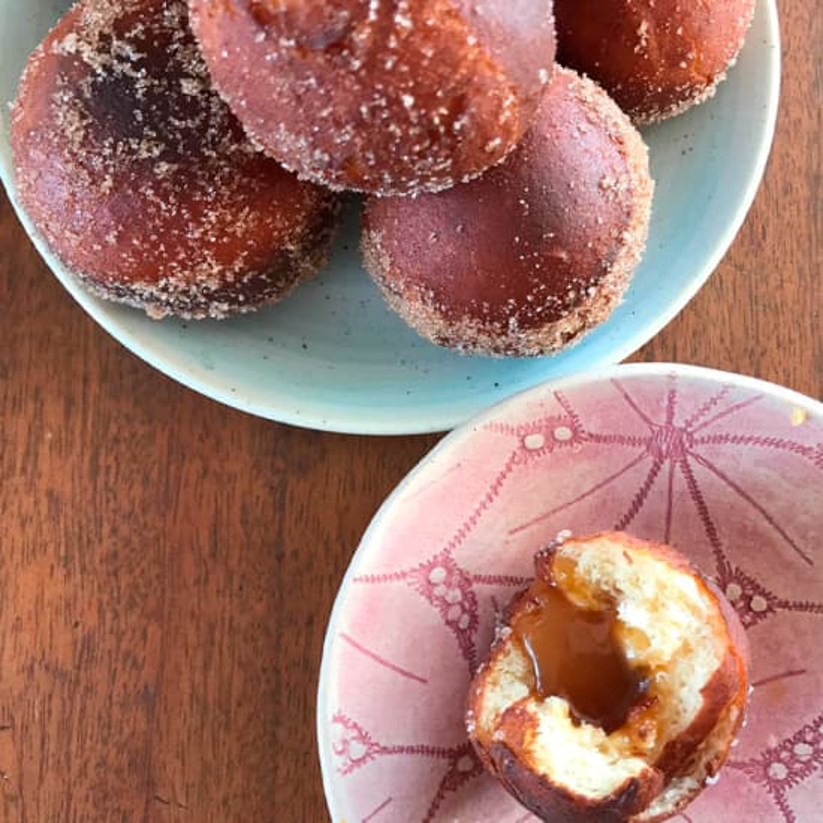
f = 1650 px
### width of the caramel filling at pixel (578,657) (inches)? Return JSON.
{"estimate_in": 1.0}

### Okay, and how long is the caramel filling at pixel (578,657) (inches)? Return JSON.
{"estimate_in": 1.5}

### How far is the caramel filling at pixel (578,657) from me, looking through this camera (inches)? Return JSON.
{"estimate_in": 15.4}

